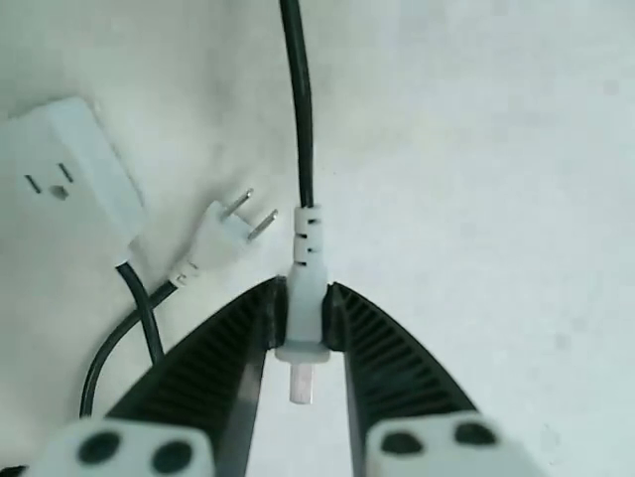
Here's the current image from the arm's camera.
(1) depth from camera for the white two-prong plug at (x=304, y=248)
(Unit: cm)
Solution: 12.8 cm.
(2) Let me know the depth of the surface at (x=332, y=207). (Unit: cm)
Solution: 16.5 cm.
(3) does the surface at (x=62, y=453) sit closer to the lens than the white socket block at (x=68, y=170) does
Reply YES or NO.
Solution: YES.
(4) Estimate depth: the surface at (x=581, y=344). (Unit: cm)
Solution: 19.5 cm.
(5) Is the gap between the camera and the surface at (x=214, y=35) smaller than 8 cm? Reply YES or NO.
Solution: NO.
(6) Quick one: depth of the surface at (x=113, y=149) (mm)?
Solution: 156 mm.
